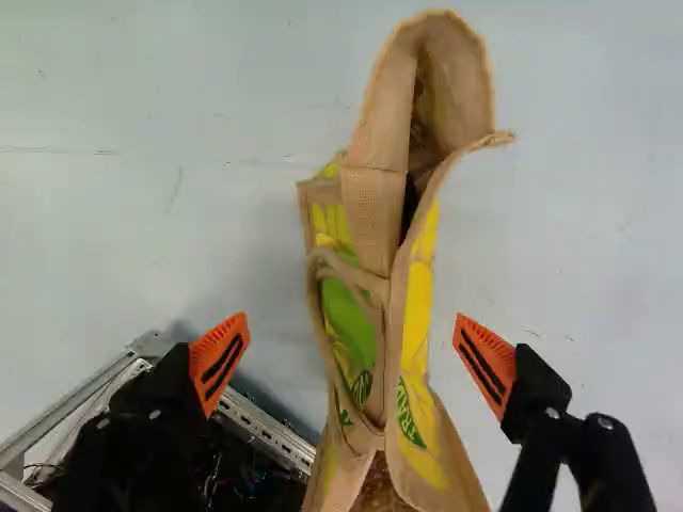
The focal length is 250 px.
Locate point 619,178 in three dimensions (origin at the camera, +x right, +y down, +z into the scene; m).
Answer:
(0.486, -0.158, 0.453)

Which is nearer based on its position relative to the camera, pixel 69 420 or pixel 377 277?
pixel 377 277

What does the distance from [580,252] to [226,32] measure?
71.9 cm

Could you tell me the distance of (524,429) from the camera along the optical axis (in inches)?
4.27

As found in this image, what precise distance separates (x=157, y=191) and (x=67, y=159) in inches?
6.24

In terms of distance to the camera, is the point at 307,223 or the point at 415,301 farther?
the point at 307,223

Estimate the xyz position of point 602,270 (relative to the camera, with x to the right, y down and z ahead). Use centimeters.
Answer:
(49.6, 0.9, 49.9)

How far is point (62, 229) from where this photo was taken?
1.482ft

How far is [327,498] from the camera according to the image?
0.236 m

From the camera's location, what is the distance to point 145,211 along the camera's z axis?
1.471 ft

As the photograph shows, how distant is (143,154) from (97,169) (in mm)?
88

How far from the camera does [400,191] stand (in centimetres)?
18.2

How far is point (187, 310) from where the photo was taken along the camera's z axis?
19.63 inches

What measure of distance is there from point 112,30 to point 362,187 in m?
0.529

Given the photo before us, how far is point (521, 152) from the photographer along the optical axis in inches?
17.23

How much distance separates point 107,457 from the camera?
0.090 metres

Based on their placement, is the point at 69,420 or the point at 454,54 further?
the point at 69,420
